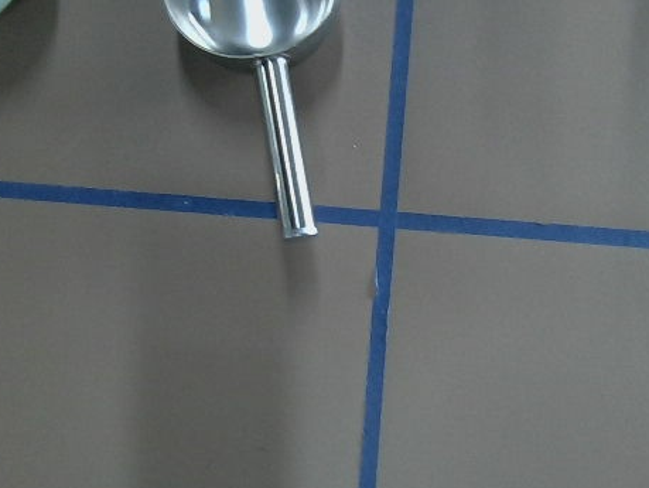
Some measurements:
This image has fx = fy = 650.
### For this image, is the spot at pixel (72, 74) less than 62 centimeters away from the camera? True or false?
True

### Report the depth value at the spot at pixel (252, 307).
38.4 centimeters

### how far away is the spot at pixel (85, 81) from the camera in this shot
39.1 centimeters

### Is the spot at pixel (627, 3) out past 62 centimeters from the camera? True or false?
False

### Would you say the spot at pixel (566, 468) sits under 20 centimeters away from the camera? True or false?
False

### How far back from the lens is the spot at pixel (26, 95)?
39.2 centimeters

